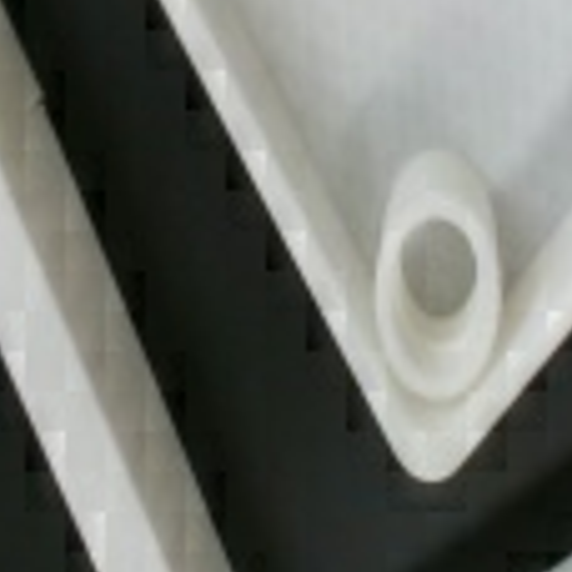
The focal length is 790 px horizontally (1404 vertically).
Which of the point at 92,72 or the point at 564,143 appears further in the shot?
the point at 92,72

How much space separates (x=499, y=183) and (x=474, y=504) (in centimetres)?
6.0

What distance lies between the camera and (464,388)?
212 mm

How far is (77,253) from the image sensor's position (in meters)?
0.243

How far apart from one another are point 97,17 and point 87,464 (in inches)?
2.92

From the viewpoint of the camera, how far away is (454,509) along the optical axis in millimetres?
250

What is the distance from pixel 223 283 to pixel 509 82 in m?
0.093

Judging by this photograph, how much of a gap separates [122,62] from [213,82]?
4.6 centimetres

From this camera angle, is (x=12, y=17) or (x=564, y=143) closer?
(x=564, y=143)

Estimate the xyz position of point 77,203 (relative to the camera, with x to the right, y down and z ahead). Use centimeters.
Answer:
(-6.3, -1.4, 24.8)

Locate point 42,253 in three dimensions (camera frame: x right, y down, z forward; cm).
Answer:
(-6.9, -0.5, 23.3)

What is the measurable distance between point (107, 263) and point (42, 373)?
0.029 metres

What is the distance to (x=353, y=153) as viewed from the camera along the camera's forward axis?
233 millimetres

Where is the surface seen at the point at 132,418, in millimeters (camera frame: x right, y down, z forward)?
(-47, 23, 246)

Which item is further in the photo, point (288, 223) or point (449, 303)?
point (449, 303)

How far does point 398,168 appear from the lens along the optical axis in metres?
0.231

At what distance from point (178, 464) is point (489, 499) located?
101mm

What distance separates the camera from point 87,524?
0.247 meters

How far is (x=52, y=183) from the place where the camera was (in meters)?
0.242

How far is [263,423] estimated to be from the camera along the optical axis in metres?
0.257

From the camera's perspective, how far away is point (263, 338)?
0.824ft
